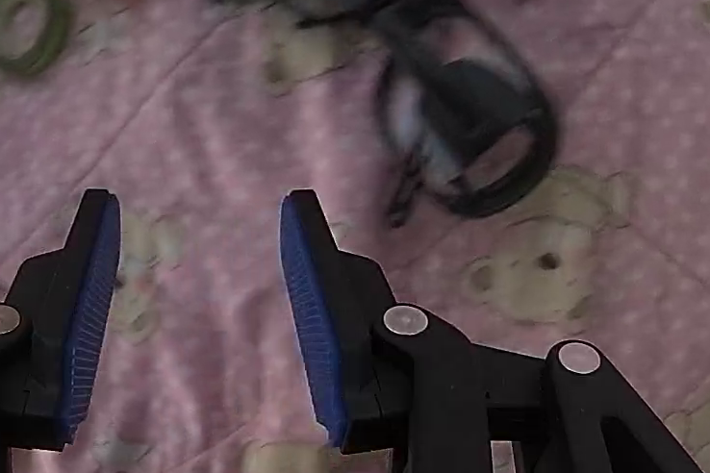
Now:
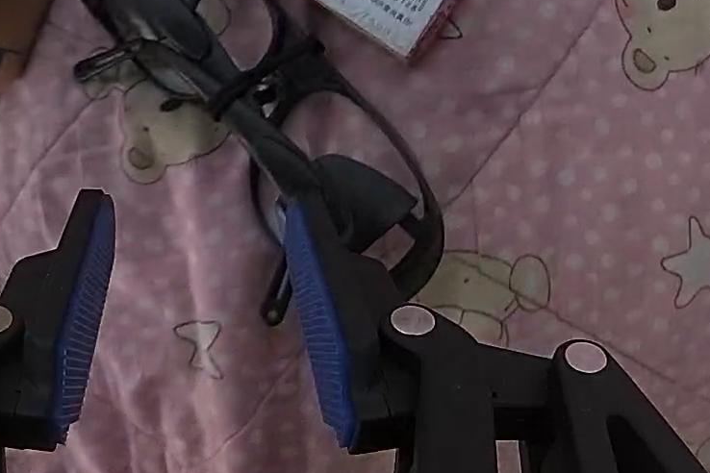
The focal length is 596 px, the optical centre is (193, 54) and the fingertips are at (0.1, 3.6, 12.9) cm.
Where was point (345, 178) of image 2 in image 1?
[479, 78]
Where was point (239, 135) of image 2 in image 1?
[378, 45]
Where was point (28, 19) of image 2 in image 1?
out of view
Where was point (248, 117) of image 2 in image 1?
[391, 27]
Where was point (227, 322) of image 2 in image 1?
[352, 225]
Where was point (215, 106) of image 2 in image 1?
[361, 14]
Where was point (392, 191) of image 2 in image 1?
[513, 99]
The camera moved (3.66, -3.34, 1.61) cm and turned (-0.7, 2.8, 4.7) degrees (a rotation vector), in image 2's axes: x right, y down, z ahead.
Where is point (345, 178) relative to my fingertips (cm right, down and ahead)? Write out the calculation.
In image 1: (479, 78)
Lens distortion: large, but it has little effect on this depth
Without the rotation = (479, 78) rotated by (0.7, -2.8, -4.7) degrees = (445, 48)
Disparity in y = 48 − 178 = -130 px
Pixels from centre = 48 − 54 = -6 px
Depth = (focal length × move down − pixels from centre × move ahead) / disparity = (596 × (-3.34) − (-6) × 1.61) / (-130) = (-1990.64 − (-9.66)) / (-130) = -1980.98 / (-130) = 15.2 cm
Right of the camera ≈ 4.0 cm
Down from the camera ≈ 3.3 cm
Offset = (right, down, depth) − fingertips = (4.0, 3.3, 15.2) − (0.1, 3.6, 12.9) = (3.9, -0.3, 2.3) cm
If I closed now, would that point be between the fingertips? no
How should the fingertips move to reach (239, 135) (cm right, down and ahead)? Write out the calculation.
In image 1: (378, 45)
Lens distortion: small
Without the rotation = (378, 45) rotated by (0.7, -2.8, -4.7) degrees = (345, 24)
Disparity in y = 24 − 135 = -111 px
Pixels from centre = 24 − 54 = -30 px
Depth = (focal length × move down − pixels from centre × move ahead) / disparity = (596 × (-3.34) − (-30) × 1.61) / (-111) = (-1990.64 − (-48.3)) / (-111) = -1942.34 / (-111) = 17.5 cm
Right of the camera = (x − centre x) × depth / focal length = (239 − 193) × 17.5 / 596 = 1.4 cm
Down from the camera = (y − centre y) × depth / focal length = (135 − 54) × 17.5 / 596 = 2.4 cm
Offset = (right, down, depth) − fingertips = (1.4, 2.4, 17.5) − (0.1, 3.6, 12.9) = (1.3, -1.2, 4.6) cm
If I closed now, would that point be between the fingertips? no
